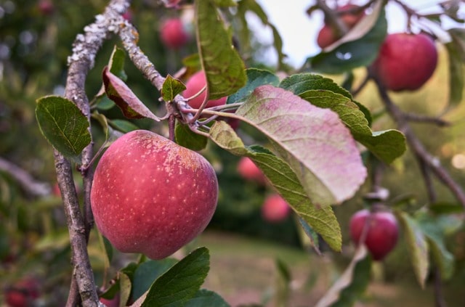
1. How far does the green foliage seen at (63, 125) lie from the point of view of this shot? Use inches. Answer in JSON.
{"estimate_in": 16.7}
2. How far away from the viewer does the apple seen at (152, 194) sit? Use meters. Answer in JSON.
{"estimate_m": 0.422}
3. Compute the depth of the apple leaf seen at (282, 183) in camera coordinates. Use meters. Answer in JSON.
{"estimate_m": 0.399}
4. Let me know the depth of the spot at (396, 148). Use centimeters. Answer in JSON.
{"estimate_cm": 46.5}
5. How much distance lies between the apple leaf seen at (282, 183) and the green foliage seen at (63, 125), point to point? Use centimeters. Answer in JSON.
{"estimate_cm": 13.7}
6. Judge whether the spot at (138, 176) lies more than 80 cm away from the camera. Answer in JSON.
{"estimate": false}
